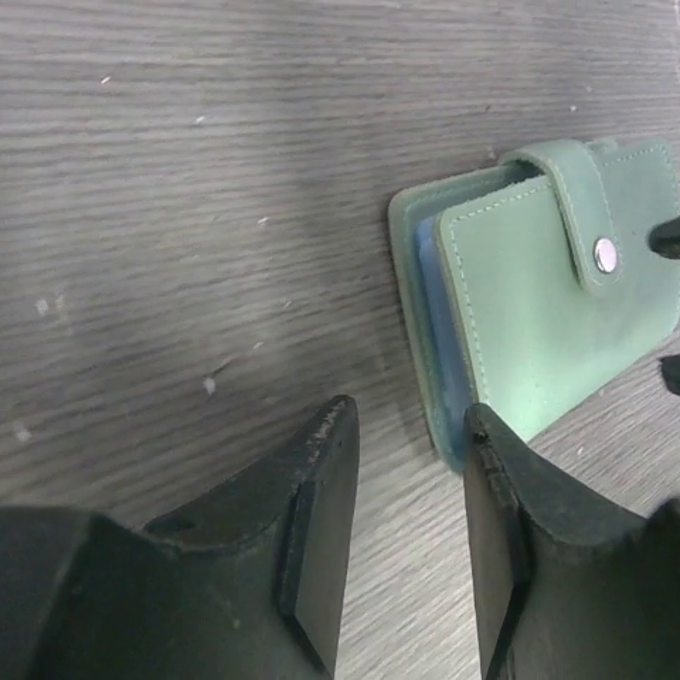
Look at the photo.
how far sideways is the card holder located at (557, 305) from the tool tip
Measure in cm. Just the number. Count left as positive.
-4.0
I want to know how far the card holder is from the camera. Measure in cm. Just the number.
16.3
